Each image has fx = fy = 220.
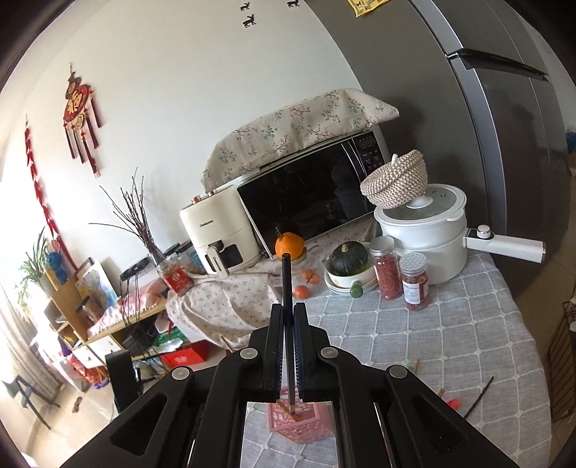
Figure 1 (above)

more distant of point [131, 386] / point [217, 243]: point [217, 243]
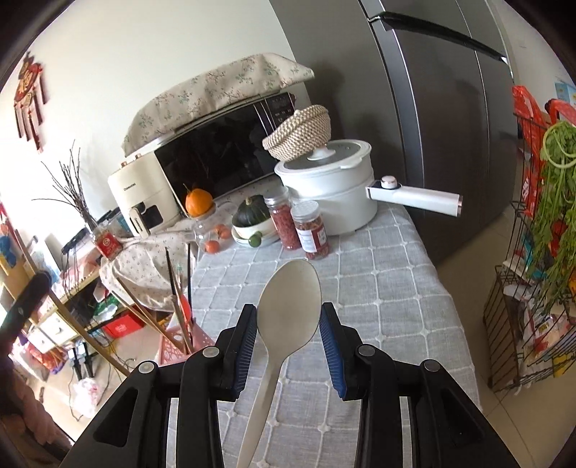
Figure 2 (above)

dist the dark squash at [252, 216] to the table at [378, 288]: 14.0 inches
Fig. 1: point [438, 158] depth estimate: 21.3 inches
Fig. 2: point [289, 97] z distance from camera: 21.7 inches
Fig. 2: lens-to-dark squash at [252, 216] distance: 22.1 inches
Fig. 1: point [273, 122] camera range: 20.6 inches
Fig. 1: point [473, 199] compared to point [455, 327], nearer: point [455, 327]
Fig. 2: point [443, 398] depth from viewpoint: 1.9 inches
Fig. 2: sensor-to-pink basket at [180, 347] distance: 12.4 inches
